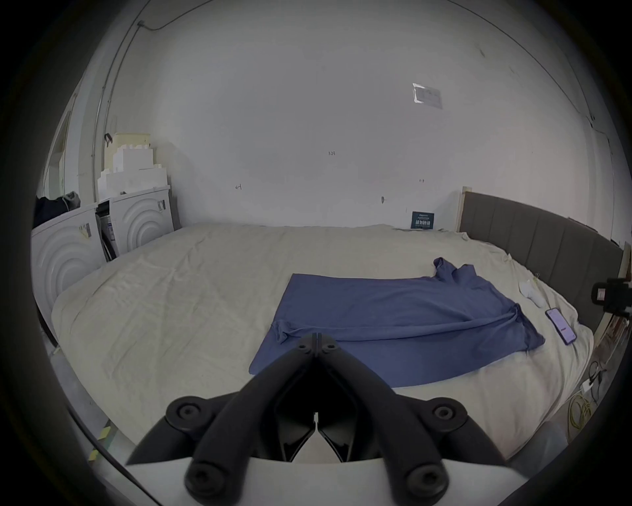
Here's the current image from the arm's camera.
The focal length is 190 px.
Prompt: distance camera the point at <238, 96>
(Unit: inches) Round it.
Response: 36in

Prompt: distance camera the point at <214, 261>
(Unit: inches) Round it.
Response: 24in

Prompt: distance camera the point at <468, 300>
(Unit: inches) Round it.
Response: 15in

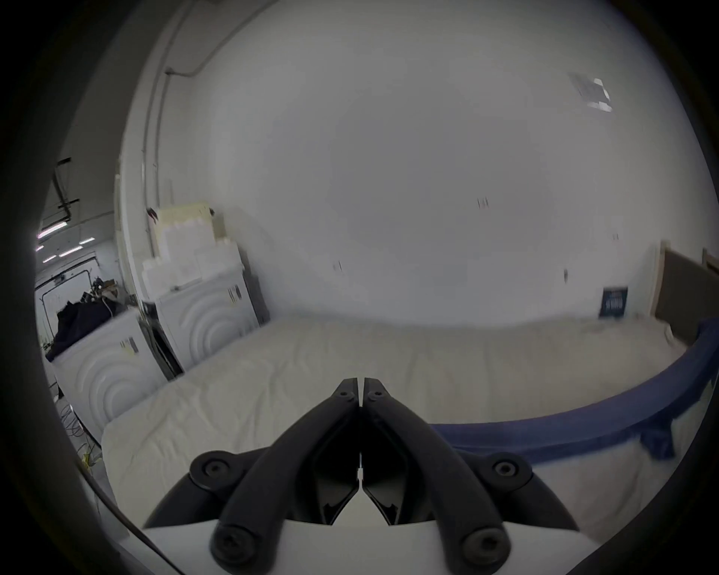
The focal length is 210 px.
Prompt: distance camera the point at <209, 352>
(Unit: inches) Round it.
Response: 35in

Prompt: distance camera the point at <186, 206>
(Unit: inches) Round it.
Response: 37in

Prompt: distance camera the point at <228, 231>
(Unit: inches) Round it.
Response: 50in

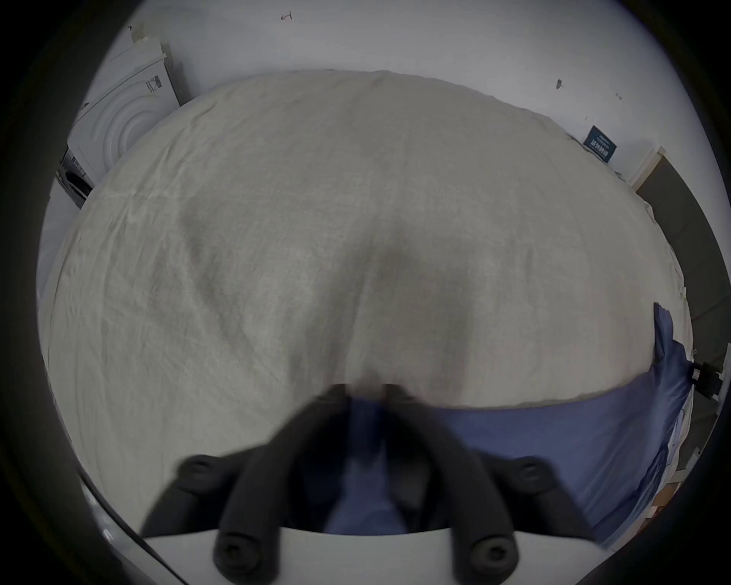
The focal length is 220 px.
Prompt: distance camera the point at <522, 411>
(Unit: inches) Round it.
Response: 4in

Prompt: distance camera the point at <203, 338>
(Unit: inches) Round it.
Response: 5in

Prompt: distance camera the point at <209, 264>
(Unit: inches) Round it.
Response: 5in

